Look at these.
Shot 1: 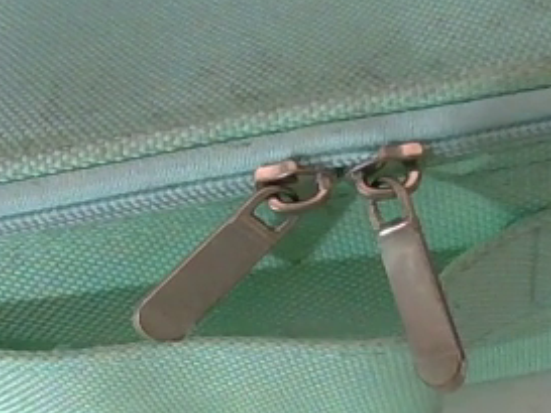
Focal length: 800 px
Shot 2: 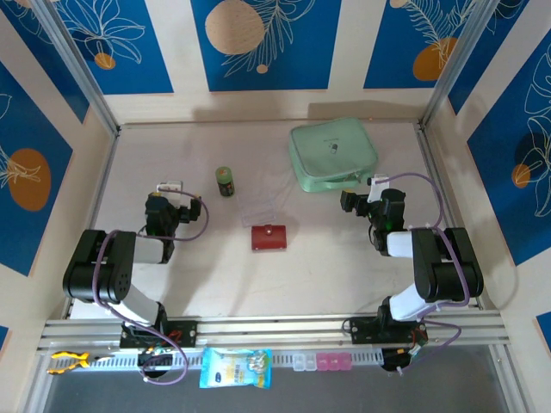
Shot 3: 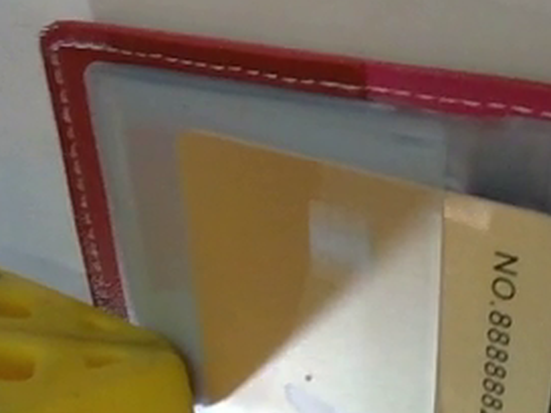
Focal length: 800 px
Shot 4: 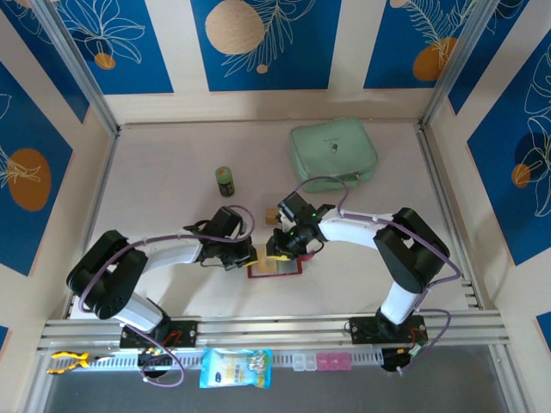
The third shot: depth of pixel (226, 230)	4.3 inches.
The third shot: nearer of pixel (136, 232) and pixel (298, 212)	Pixel (298, 212).
